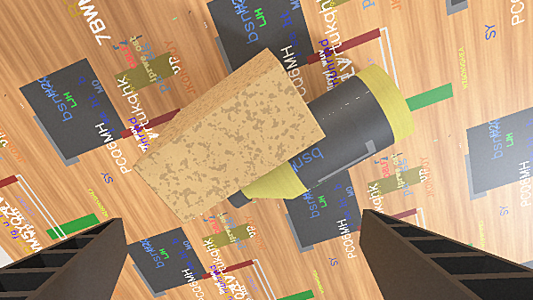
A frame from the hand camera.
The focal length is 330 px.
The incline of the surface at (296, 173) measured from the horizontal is 2 deg.
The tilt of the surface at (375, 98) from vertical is 57 deg.
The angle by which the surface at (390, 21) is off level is 0 deg.
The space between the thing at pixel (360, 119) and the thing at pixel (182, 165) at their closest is 0.005 metres.
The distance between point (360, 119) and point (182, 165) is 0.128 metres.
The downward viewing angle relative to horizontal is 70 deg.
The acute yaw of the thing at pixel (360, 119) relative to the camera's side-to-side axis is 32 deg.
